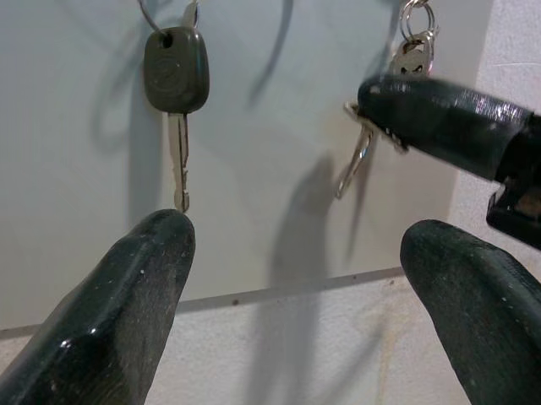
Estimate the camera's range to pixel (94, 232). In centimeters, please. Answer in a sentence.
The depth of pixel (94, 232) is 15.8 cm.
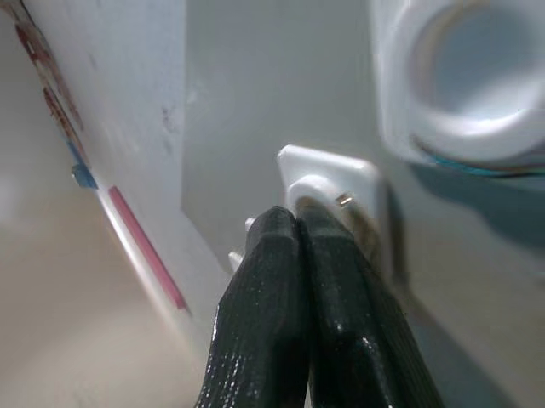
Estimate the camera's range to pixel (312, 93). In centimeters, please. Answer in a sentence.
The depth of pixel (312, 93) is 9.6 cm.
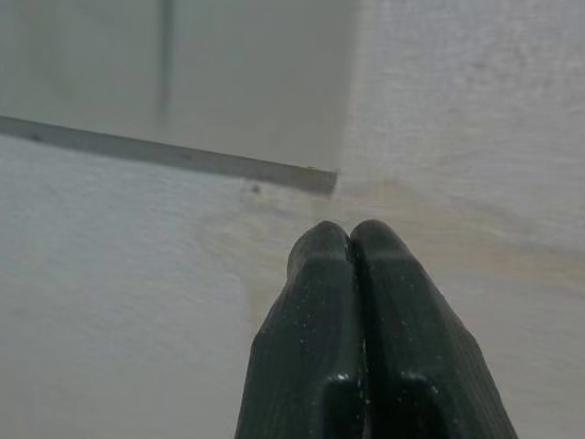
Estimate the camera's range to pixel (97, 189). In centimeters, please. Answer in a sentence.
The depth of pixel (97, 189) is 21.9 cm.
